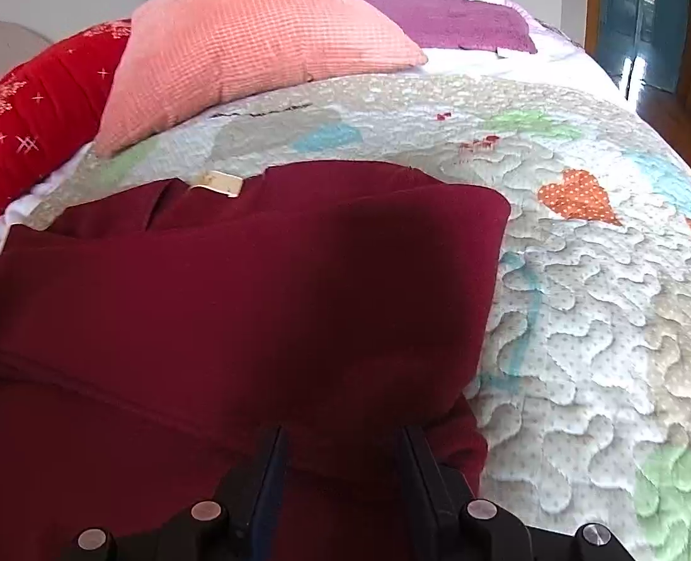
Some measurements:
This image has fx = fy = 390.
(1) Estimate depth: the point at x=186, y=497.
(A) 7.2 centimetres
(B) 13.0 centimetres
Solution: (B)
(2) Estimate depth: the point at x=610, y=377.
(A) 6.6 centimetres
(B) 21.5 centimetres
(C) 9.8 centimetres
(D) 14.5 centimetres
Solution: (D)
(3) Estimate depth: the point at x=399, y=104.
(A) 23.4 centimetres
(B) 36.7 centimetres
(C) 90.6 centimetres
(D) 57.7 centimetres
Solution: (B)
